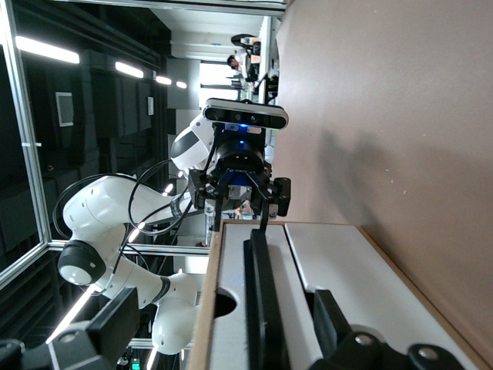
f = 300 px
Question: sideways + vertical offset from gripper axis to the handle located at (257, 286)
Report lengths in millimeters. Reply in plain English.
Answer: You'd move 18 millimetres to the right and 21 millimetres down.

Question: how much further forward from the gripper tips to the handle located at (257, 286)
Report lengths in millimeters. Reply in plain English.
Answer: Estimated 55 millimetres.

